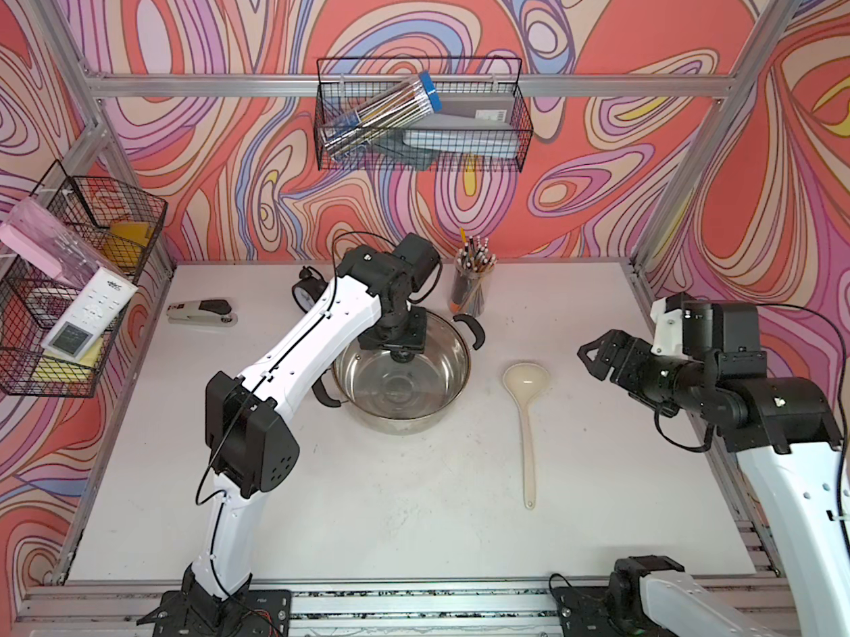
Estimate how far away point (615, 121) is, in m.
0.995
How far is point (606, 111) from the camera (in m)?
0.982
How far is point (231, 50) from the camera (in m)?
0.889
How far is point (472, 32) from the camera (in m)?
0.875
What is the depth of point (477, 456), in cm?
91.3
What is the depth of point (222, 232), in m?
1.195
